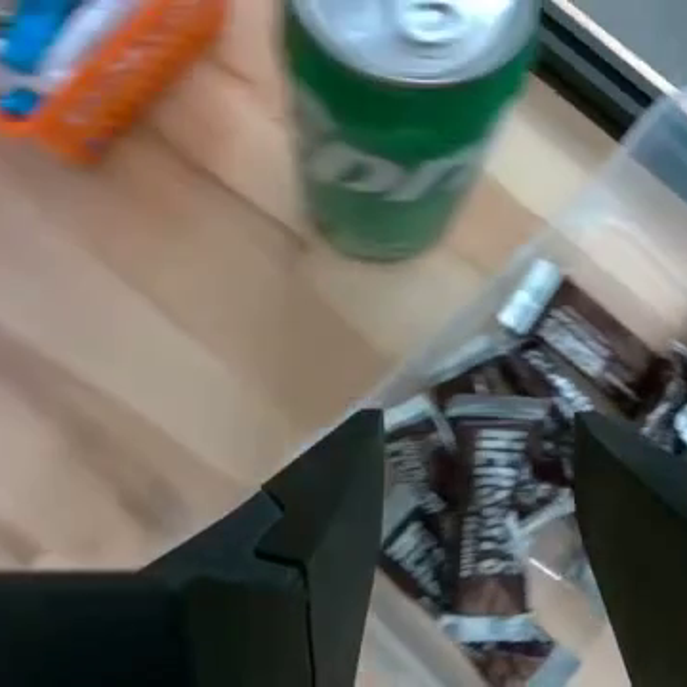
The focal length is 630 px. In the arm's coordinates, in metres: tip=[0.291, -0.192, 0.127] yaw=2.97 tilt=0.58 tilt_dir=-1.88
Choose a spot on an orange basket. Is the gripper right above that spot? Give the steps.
Orange basket: at (145, 50)
Where the gripper would land: (437, 461)
Offset right in the picture ≈ -0.103 m
Offset up in the picture ≈ 0.137 m
Picture right, in the arm's axes = (cos(yaw), sin(yaw)) = (cos(2.97), sin(2.97)) = (-0.985, 0.171)
Picture up, in the arm's axes = (-sin(yaw), cos(yaw)) = (-0.171, -0.985)
Move = offset right × picture right + offset up × picture up = -0.103 × (-0.985, 0.171) + 0.137 × (-0.171, -0.985) = (0.078, -0.153) m
New position = tip + move = (0.291, -0.192) + (0.078, -0.153) = (0.369, -0.345) m
Distance to move = √(0.078² + (-0.153)²) = 0.172 m
Lined up (within 0.02 m)? 0.172 ≥ 0.02, so no
